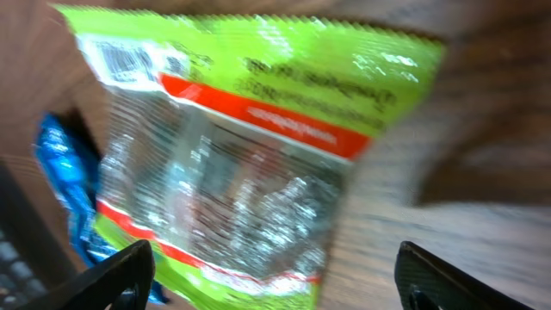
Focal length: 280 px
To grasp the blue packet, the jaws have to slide left.
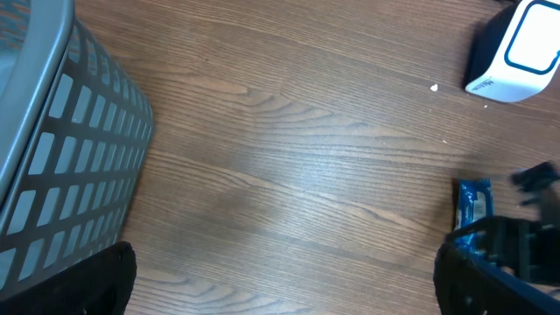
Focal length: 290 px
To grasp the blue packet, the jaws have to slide right.
